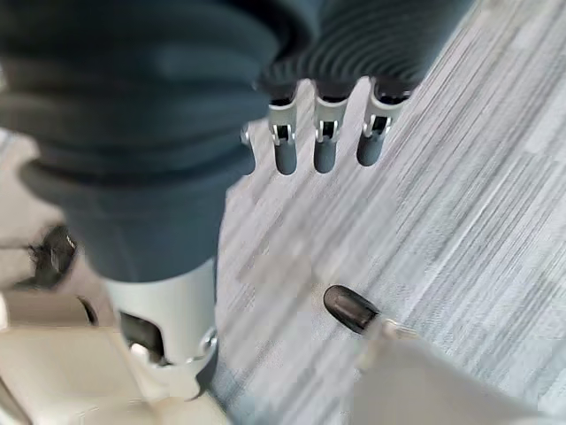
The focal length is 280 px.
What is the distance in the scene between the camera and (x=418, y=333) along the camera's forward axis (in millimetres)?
533

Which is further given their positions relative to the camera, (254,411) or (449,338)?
(254,411)

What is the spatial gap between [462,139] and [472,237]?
0.21 metres

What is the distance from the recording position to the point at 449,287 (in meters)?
0.53

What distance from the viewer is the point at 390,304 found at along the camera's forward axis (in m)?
0.56

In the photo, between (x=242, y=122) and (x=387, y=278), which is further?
(x=387, y=278)

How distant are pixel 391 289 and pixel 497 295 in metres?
0.17

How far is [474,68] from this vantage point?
0.61 m

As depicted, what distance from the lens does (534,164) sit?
0.52 m

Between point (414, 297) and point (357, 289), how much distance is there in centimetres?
10.7

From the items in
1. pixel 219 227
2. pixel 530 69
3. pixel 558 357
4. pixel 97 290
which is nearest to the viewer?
pixel 219 227

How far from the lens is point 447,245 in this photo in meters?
0.55

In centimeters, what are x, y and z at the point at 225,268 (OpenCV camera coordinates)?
(-12.4, 11.7, 76.5)

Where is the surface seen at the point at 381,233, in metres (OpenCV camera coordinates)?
(0.241, 0.015, 0.604)

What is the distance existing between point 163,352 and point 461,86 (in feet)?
2.56

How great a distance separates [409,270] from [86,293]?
3.544ft

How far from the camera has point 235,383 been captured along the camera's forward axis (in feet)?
2.18

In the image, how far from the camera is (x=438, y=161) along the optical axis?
1.952ft

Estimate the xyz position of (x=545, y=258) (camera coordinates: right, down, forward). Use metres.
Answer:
(0.479, 0.057, 0.483)

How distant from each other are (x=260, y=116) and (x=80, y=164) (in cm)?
3.9

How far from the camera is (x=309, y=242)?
0.67 m

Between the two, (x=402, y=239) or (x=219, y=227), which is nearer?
(x=219, y=227)

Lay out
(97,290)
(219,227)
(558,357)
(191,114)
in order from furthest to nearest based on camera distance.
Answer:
(97,290) > (558,357) > (219,227) > (191,114)
